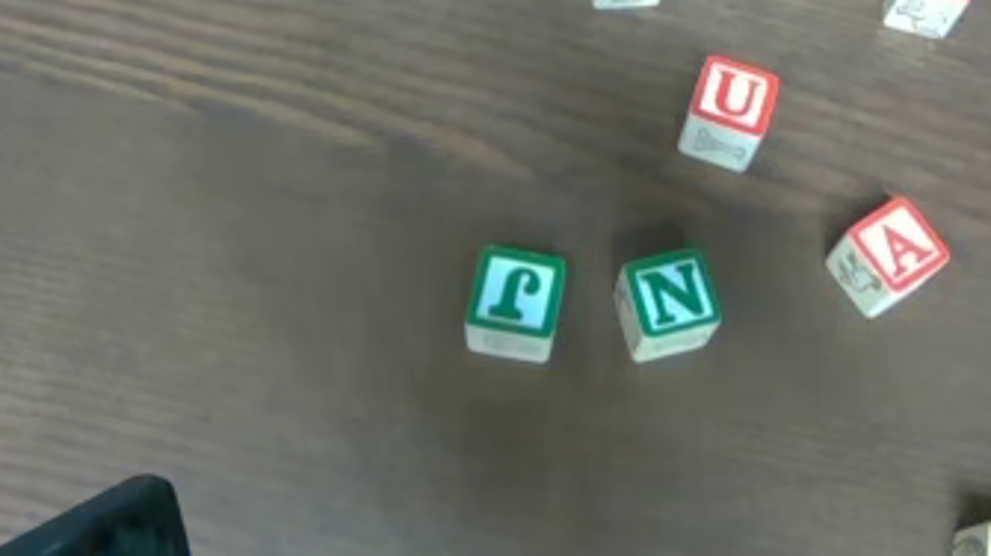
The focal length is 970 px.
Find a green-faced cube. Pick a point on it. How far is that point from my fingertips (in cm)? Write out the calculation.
Where the fingertips would meet: at (633, 534), depth ≈ 9.5 cm
Green-faced cube: at (522, 276), depth ≈ 33.3 cm
Ahead = object depth - fingertip depth = 33.3 - 9.5 = 23.8 cm
Right of the fingertips ≈ -4.1 cm
Down from the fingertips ≈ -0.5 cm
Total distance = sqrt(ahead^2 + right^2 + down^2) = sqrt(23.8^2 + (-4.1)^2 + (-0.5)^2) = 24.2 cm
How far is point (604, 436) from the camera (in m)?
0.343
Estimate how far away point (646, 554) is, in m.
0.327
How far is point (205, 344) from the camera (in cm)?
33.8
